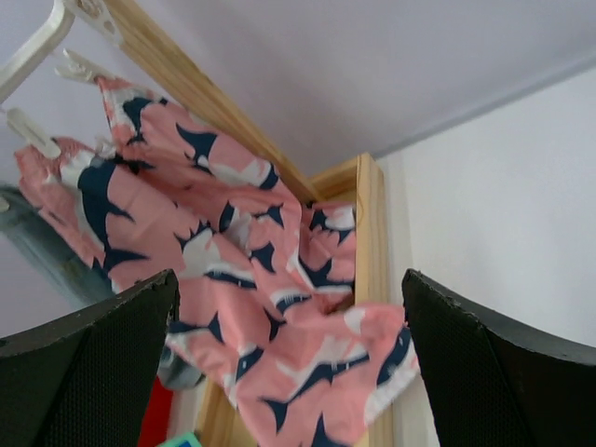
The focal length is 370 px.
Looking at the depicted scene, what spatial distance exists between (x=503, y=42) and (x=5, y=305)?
0.959 meters

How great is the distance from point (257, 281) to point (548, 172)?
35.2 cm

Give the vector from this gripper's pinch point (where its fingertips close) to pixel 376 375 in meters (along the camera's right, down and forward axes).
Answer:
(0.077, 0.118, 0.187)

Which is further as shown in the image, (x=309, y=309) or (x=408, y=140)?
(x=408, y=140)

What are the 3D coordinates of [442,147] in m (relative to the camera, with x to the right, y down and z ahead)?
(0.203, -0.111, 0.510)

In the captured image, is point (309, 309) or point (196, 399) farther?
point (196, 399)

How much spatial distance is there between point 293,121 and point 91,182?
0.302m

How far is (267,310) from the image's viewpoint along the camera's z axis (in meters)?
0.440

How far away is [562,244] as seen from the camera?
13.79 inches

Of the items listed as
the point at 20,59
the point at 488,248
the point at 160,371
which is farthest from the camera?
the point at 160,371

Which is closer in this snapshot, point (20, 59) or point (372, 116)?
point (20, 59)

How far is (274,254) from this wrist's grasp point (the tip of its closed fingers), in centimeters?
29.8

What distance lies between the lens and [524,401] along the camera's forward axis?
72mm

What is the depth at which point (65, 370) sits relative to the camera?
0.076 meters

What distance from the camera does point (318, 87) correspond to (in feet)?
1.659

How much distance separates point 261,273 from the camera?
44.4cm

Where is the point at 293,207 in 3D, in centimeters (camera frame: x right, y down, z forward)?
(-0.5, -2.5, 47.2)

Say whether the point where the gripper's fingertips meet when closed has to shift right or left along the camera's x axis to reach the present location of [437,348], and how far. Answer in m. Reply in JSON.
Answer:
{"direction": "right", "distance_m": 0.048}

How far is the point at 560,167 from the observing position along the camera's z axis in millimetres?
392

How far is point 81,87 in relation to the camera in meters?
0.555

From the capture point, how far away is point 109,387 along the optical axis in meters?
0.095

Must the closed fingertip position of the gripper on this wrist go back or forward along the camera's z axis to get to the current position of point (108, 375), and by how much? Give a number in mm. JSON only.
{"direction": "back", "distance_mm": 55}

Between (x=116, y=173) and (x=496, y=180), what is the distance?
1.401 feet

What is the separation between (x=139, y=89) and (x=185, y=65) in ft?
0.186

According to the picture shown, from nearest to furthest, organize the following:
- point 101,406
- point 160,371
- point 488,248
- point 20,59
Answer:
point 101,406, point 20,59, point 488,248, point 160,371

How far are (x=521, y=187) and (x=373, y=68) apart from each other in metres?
0.234

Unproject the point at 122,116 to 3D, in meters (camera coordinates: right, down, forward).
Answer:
(-0.182, -0.114, 0.376)
